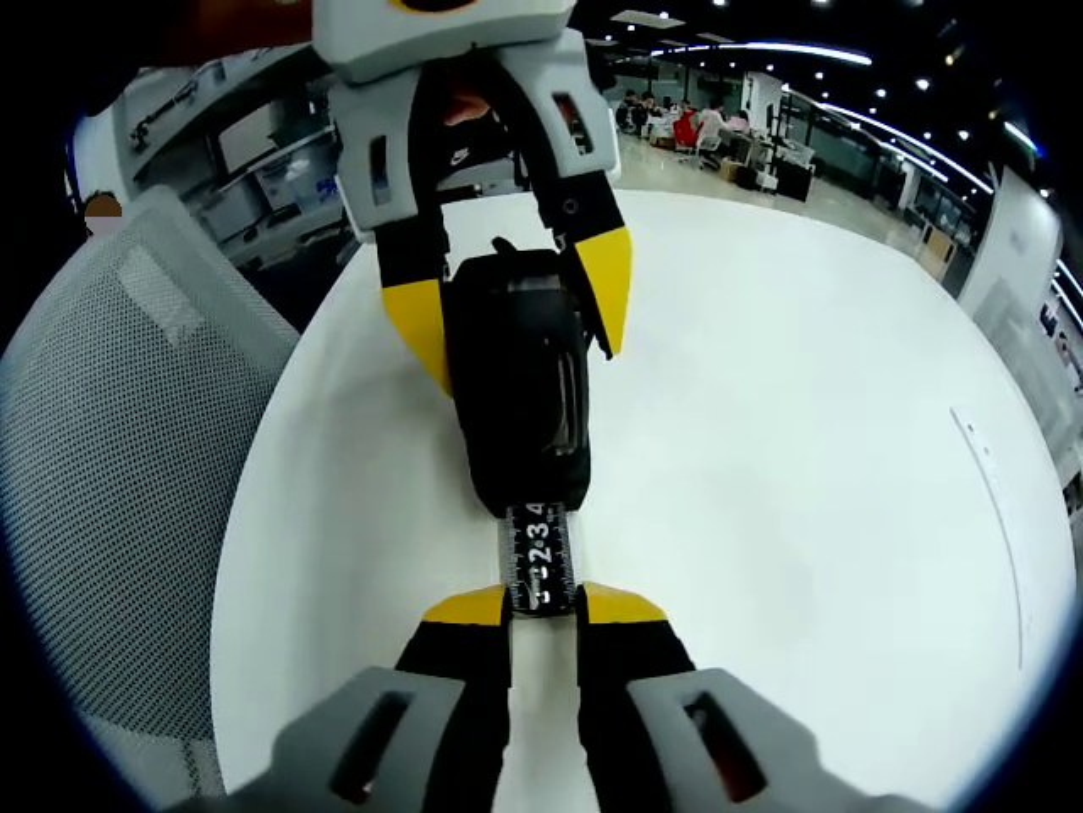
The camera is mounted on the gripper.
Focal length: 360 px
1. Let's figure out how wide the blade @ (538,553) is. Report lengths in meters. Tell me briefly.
Width-wise, the blade @ (538,553) comes in at 0.021 m.
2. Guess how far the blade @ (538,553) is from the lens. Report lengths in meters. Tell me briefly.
The blade @ (538,553) sits 0.123 m from the camera.
